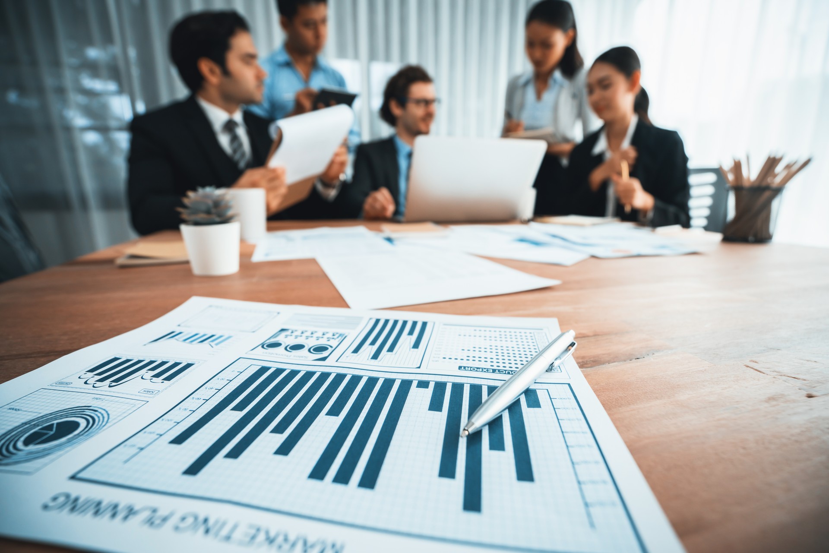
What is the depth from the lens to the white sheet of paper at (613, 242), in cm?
80.2
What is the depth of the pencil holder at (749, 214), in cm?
79.3
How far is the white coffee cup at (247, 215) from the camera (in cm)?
77.5
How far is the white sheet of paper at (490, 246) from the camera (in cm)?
76.7
